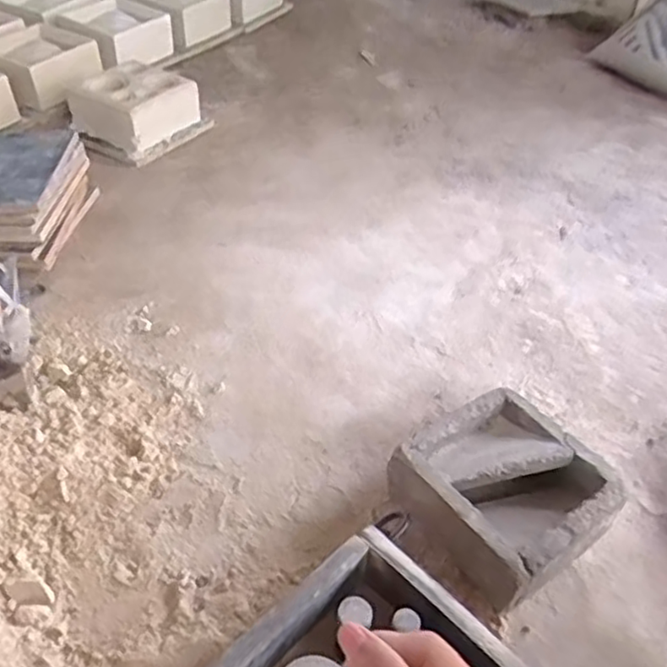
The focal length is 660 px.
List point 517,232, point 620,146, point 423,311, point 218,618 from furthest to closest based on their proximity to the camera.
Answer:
point 620,146
point 517,232
point 423,311
point 218,618

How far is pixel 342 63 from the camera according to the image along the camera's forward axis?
172.4cm

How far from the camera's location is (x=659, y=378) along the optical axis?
101.3cm

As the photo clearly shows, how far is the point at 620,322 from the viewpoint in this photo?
43.23 inches

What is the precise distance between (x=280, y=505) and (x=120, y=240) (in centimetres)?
60.4

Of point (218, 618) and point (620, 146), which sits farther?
point (620, 146)

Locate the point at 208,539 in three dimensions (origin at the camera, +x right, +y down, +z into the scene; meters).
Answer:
(-0.148, 0.244, 0.782)

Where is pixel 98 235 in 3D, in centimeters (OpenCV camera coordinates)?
(-41.6, -17.4, 116.5)

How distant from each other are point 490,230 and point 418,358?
0.350m

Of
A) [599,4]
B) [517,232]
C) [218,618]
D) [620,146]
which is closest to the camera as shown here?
[218,618]

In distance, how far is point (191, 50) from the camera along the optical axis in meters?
1.708

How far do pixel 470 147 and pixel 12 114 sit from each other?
98.4 cm

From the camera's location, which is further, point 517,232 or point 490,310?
point 517,232

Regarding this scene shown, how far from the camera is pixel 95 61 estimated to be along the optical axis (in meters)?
1.478

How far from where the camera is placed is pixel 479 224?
1.235 metres

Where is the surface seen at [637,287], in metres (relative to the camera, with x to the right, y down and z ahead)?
(0.537, -0.081, 1.161)

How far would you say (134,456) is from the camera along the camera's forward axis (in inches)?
33.33

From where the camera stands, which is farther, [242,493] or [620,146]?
[620,146]

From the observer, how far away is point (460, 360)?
100.8 centimetres

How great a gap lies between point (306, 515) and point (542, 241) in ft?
2.349

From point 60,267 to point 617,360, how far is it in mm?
912

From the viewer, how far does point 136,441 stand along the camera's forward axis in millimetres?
863

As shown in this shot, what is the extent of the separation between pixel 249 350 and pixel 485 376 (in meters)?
0.356
